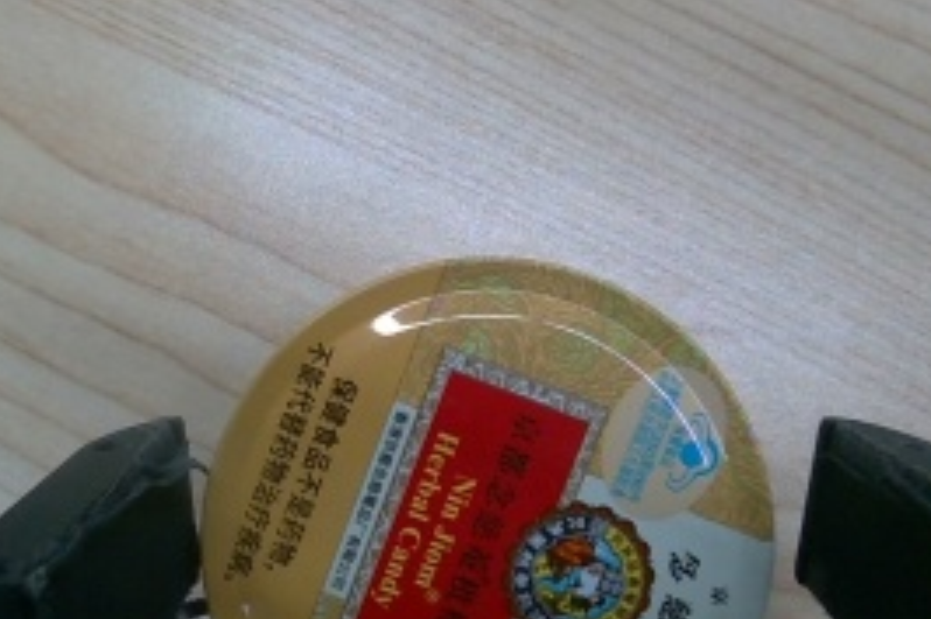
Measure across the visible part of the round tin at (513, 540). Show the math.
True size ≈ 6.6 cm
Edges: (204, 540), (768, 540)
Size in pixels = 768 - 204 = 564 px
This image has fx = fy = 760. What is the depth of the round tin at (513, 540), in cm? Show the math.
Depth = focal length × true size / size in pixels = 760 × 6.6 / 564 = 8.9 cm
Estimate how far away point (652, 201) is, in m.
0.11
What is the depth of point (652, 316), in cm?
8.9
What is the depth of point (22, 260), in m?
0.11
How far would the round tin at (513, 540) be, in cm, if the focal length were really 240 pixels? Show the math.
Depth = focal length × true size / size in pixels = 240 × 6.6 / 564 = 2.8 cm
